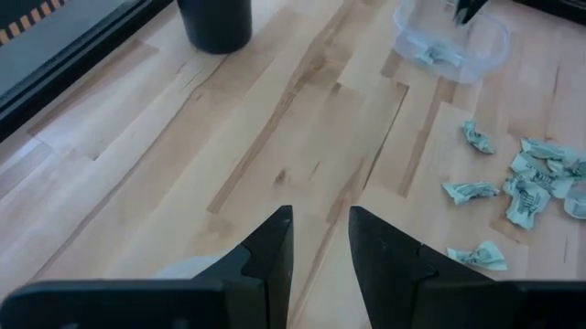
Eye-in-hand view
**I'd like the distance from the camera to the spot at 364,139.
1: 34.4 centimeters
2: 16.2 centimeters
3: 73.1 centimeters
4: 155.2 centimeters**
1: 34.4 centimeters

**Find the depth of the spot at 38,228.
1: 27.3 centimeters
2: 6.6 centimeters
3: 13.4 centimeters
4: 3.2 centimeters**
1: 27.3 centimeters

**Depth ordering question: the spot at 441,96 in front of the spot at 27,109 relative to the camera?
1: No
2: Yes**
1: No

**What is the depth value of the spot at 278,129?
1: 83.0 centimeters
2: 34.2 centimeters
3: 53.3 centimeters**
2: 34.2 centimeters

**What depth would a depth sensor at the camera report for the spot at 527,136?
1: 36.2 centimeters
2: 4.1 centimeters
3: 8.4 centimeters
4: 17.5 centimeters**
1: 36.2 centimeters

